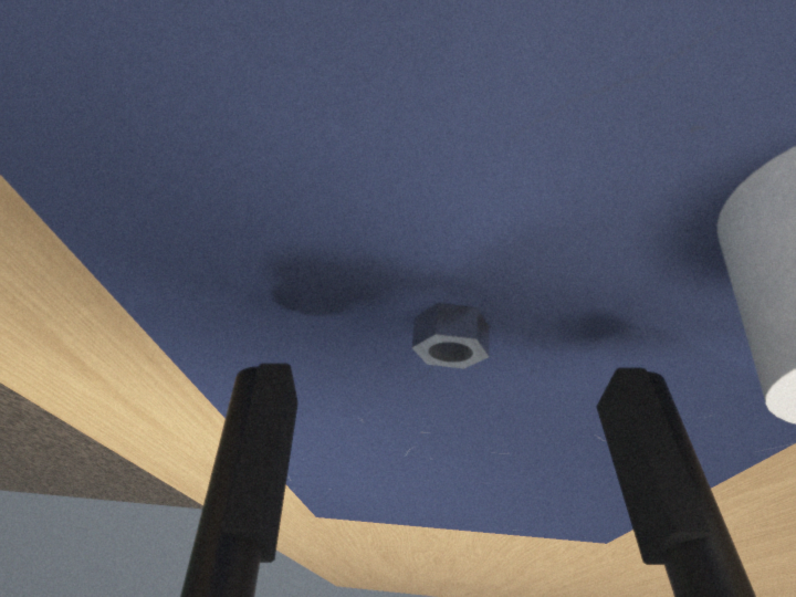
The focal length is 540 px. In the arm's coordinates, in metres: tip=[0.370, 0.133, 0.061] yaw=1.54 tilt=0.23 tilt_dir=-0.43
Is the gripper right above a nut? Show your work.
Nut: pixel (453, 330)
Going straight down, the gripper lands at: (452, 339)
Error right in the image ≈ 0.000 m
Error up in the image ≈ 0.001 m
Image right, in the arm's axes = (cos(yaw), sin(yaw)) = (cos(1.54), sin(1.54)) = (0.031, 1.000)
Image up, in the arm's axes = (-sin(yaw), cos(yaw)) = (-1.000, 0.031)
Move = error right × image right + error up × image up = 0.000 × (0.031, 1.000) + 0.001 × (-1.000, 0.031) = (-0.001, 0.000) m
New position = tip + move = (0.370, 0.133) + (-0.001, 0.000) = (0.369, 0.133) m
Distance to move = √((-0.001)² + 0.000²) = 0.001 m
Lined up (within 0.02 m)? 0.001 < 0.02, so yes
